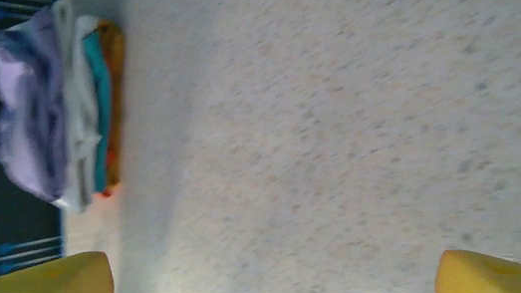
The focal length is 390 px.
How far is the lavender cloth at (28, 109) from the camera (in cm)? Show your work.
True size ≈ 19.5 cm
Endpoints: (20, 25), (38, 196)
Size in pixels = √((38 - 20)² + (196 - 25)²) = 172 px
Distance = focal length × true size / size in pixels = 390 × 19.5 / 172 = 44.2 cm
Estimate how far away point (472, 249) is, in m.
0.172
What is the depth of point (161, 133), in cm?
40.2
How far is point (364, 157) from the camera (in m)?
0.215
